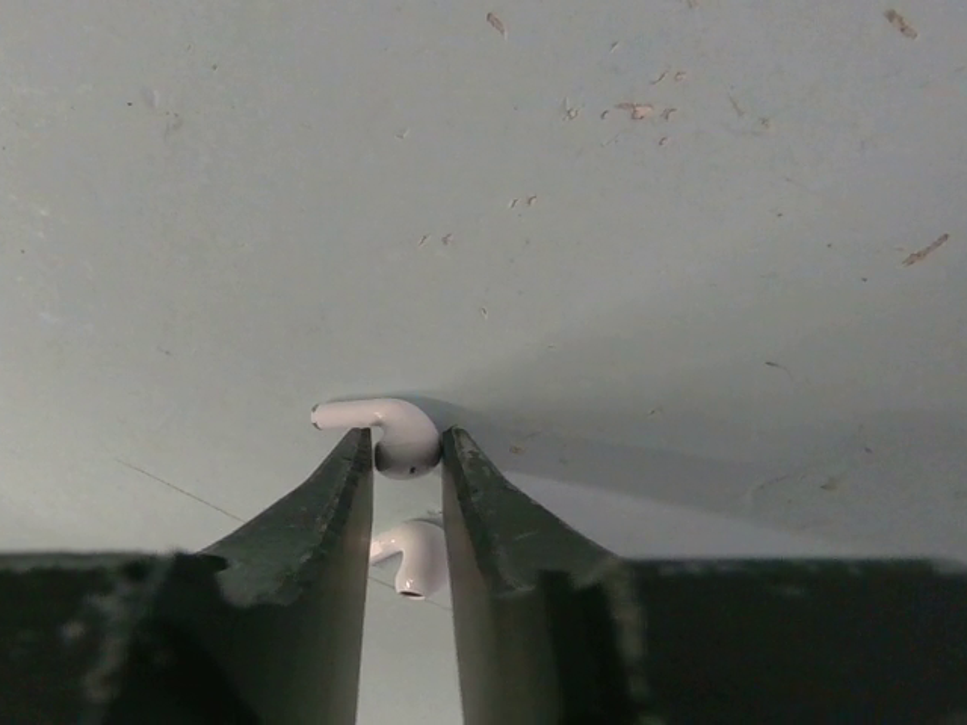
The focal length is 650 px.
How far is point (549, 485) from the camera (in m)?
0.150
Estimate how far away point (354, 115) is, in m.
0.126
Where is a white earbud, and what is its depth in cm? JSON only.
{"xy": [414, 539], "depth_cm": 15.9}
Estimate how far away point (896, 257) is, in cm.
11.2
